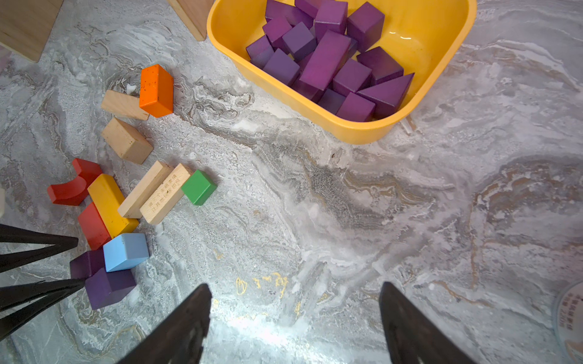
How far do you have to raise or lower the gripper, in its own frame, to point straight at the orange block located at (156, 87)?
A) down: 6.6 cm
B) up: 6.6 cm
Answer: B) up: 6.6 cm
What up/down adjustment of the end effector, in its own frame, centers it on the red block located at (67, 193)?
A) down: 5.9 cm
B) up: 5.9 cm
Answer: A) down: 5.9 cm
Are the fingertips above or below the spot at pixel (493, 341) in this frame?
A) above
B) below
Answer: A) above
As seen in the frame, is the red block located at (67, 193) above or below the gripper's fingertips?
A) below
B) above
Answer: B) above
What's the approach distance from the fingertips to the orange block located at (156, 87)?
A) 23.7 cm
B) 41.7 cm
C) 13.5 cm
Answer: A) 23.7 cm
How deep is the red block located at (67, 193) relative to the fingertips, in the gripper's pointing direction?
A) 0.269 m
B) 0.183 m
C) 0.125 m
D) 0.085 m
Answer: B) 0.183 m
